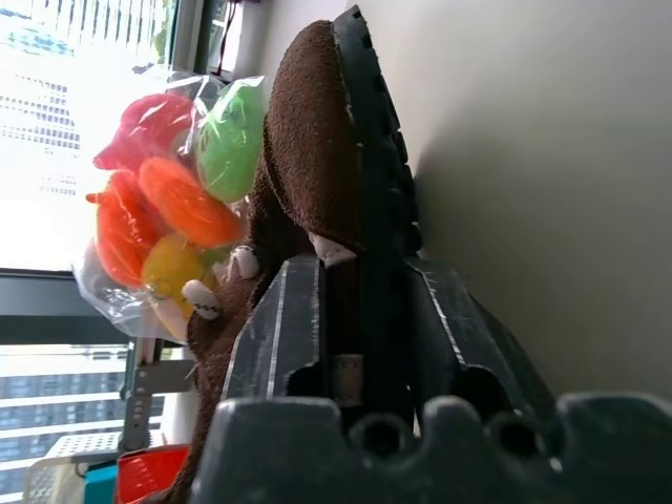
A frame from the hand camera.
Work out how far pixel (x=607, y=74) is from pixel (x=559, y=164). In cm, please. Round it.
Answer:
2 cm
Camera distance of pixel (x=559, y=164)? In cm, please. Round it.
Answer:
10 cm
Farther one, pixel (x=314, y=342) or pixel (x=607, y=74)?
Answer:
Pixel (x=607, y=74)
Does pixel (x=291, y=117) appear deeper in the image than pixel (x=358, y=338)? Return a boolean.
Answer:
True
depth of pixel (x=656, y=288)
In cm, please. Round it.
Answer:
8 cm
What's the depth to pixel (x=464, y=444)? In cm, please. Round it.
Answer:
6 cm
